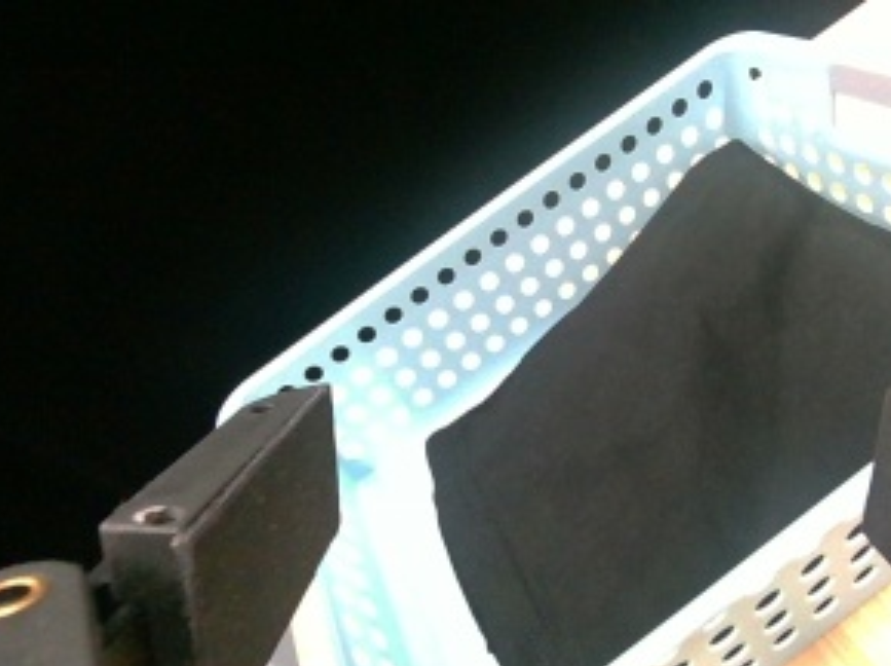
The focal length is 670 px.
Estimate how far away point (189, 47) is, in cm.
74.2
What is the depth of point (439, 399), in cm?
34.0
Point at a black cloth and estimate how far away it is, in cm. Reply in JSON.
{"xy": [673, 423], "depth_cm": 25.1}
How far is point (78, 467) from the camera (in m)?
1.09
